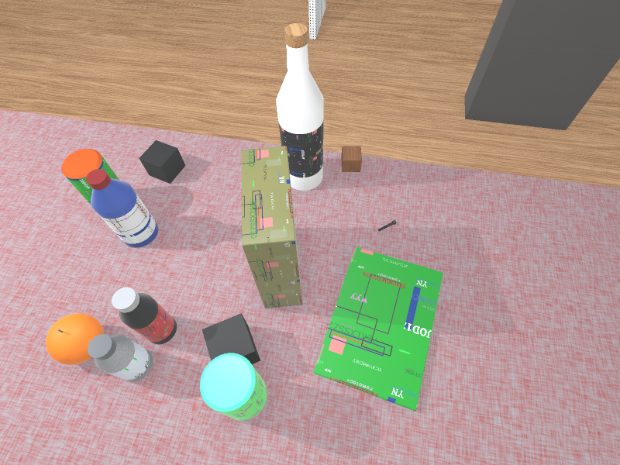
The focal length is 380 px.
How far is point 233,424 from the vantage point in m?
0.53

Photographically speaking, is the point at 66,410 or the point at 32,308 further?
the point at 32,308

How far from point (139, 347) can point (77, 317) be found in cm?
10.5

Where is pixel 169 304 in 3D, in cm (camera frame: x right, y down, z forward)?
(-23.3, 11.9, 62.2)

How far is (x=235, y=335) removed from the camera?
532mm

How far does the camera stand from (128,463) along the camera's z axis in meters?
0.51

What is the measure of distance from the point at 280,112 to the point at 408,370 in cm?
43.6

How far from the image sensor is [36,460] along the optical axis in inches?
20.09

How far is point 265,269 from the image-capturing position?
1.608 feet

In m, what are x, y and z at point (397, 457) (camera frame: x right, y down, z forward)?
(0.118, 0.302, 0.503)

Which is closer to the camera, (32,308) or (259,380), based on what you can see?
(259,380)

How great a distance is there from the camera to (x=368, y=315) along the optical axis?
594 millimetres

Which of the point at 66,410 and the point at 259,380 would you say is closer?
the point at 259,380

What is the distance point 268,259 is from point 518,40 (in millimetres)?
1420

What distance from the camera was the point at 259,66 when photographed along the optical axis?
1.94 m

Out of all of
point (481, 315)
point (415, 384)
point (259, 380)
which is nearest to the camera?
point (259, 380)

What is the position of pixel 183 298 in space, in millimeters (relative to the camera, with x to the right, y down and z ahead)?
(-212, 111, 626)

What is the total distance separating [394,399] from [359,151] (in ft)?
1.47

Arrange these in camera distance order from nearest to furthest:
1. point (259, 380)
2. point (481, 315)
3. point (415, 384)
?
point (259, 380) → point (415, 384) → point (481, 315)

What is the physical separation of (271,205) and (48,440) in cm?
45.7

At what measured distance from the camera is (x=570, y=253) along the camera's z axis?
65.4cm

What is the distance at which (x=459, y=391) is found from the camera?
543mm

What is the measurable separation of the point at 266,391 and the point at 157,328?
0.18 meters
